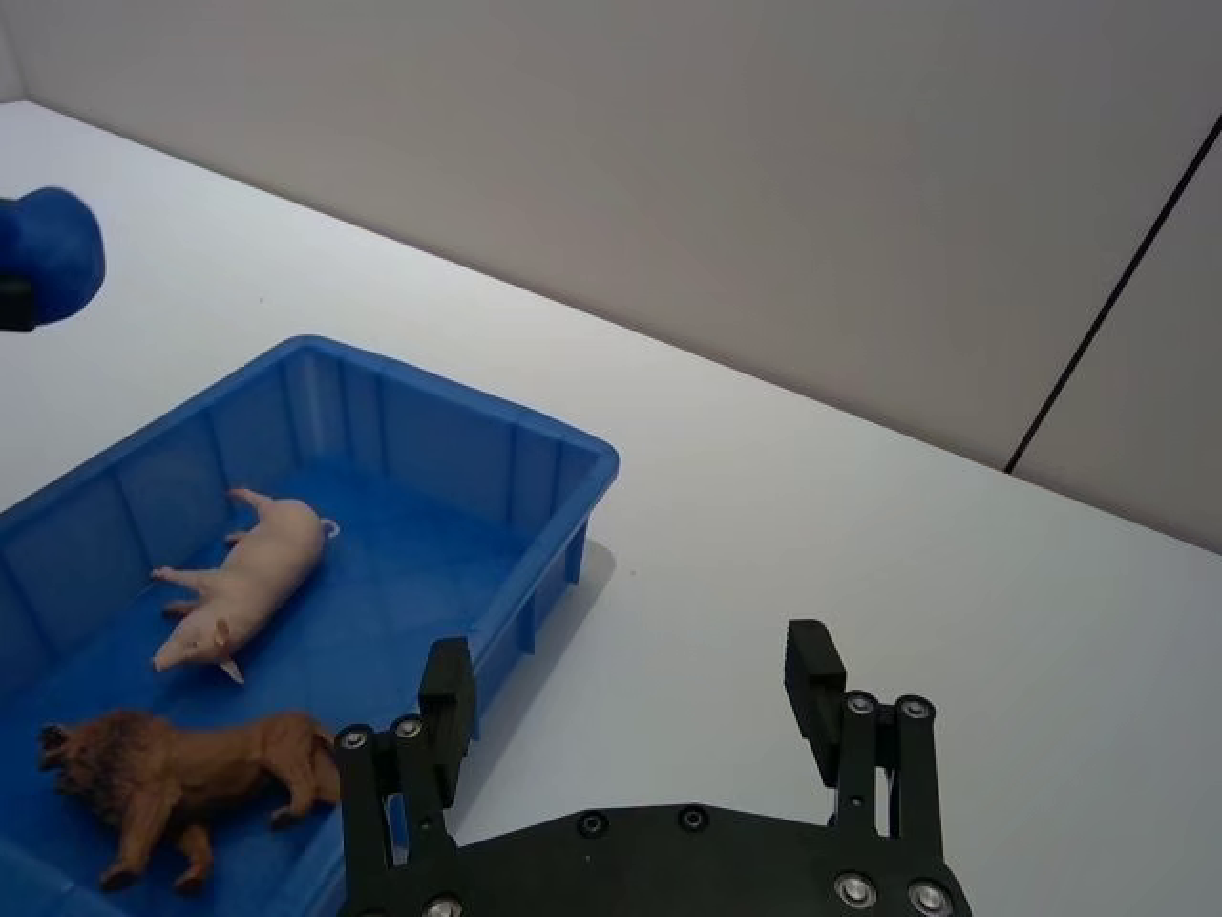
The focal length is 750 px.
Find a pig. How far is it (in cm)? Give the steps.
Position in the image: (270, 562)
Opposite edges: (174, 665), (277, 500)
Span in pixels = √((277 - 174)² + (665 - 500)²) = 195 px
Physical span ≈ 8.1 cm
Depth = focal length · physical span / span in pixels = 750 · 8.1 / 195 = 31.2 cm
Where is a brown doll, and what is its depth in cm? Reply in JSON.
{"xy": [149, 778], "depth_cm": 24.1}
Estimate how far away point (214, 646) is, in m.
0.288
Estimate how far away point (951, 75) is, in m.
0.395
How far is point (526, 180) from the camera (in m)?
0.547
